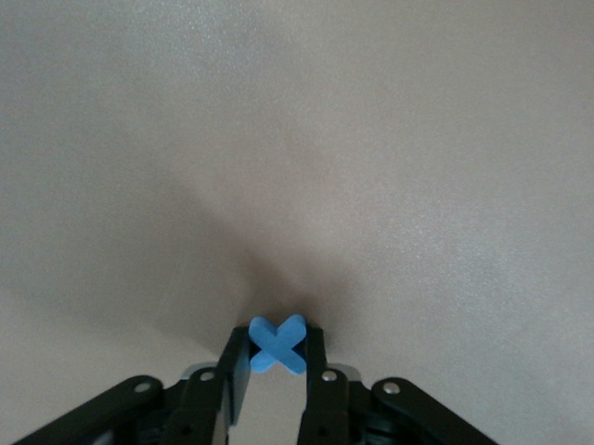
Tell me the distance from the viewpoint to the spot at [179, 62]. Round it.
Roughly 5 in from the viewpoint.
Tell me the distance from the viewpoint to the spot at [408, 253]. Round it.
Roughly 6 in from the viewpoint.
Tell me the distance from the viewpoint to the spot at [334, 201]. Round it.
Roughly 6 in from the viewpoint.
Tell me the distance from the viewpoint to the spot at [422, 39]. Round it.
Roughly 5 in from the viewpoint.
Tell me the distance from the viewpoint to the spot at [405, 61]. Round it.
Roughly 5 in from the viewpoint.
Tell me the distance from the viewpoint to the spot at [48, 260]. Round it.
Roughly 6 in from the viewpoint.
